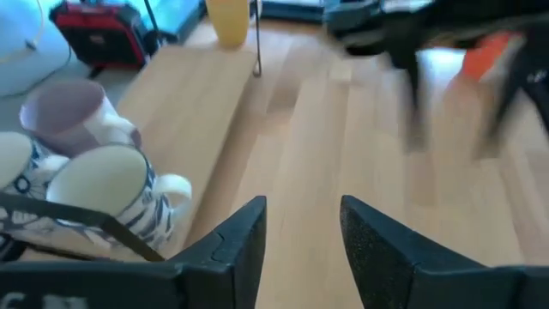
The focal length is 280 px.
(1) To guard the lavender mug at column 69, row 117 against a sideways collision with the handle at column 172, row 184, on which side of the lavender mug should a bumper go, right or left?
Solution: right
(2) If someone pokes the left side of the lavender mug from the camera's perspective, does it slide closer or farther with respect to the handle?
Solution: closer
